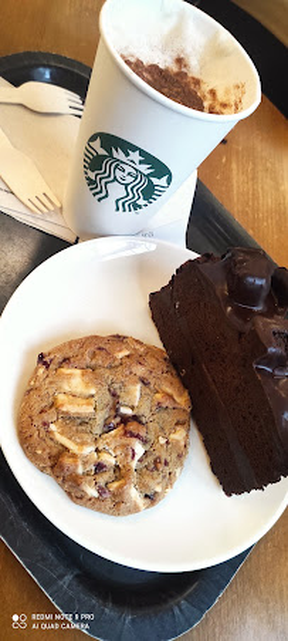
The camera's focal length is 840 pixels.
Estimate the camera's range to the chocolate chip cookie at (107, 422). Report lengths in meters. -> Estimated at 0.456 metres.
Can you tell how far the green starbucks siren logo is from the camera? Report lengths in meters. -> Roughly 0.450 metres from the viewpoint.
Quick one: how much further out is the spot at pixel (51, 101) than the spot at pixel (156, 515)? Report lengths in meters. -> I'd say 0.081 metres.
Judging from the image, how far is the white chocolate chunk in cookie at (70, 442) from the green starbucks siren logo at (124, 172)? Report lengths in meters. -> Somewhere around 0.146 metres.
Any idea how far the chocolate chip cookie at (107, 422) is from the spot at pixel (51, 101)? Report lengths in meters. -> It's about 0.220 metres.
